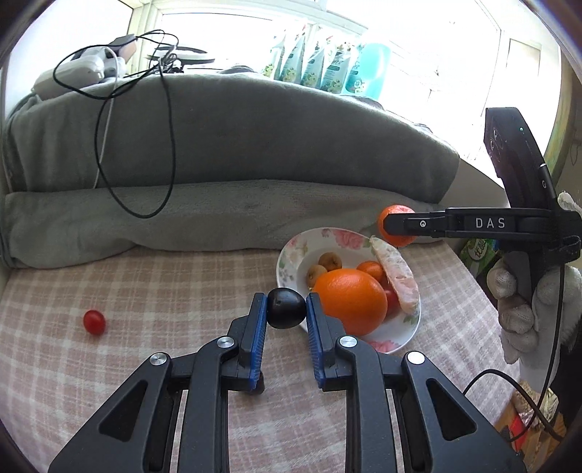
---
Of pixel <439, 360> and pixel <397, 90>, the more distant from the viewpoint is pixel <397, 90>.
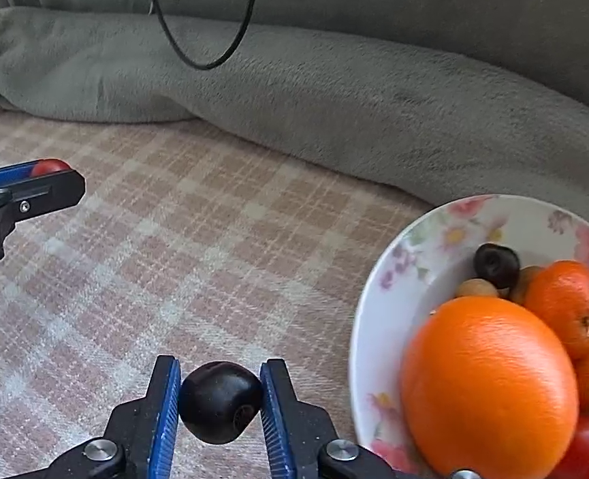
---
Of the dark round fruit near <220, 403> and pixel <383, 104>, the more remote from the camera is pixel <383, 104>.
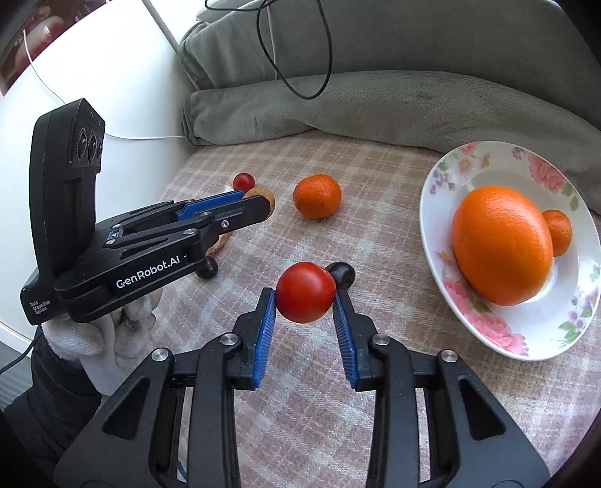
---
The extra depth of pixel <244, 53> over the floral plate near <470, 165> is 11 cm.
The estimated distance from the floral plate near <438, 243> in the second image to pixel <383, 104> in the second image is 8 cm.
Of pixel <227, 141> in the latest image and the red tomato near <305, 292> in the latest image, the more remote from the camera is pixel <227, 141> in the latest image.
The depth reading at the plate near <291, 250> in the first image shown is 25 cm.
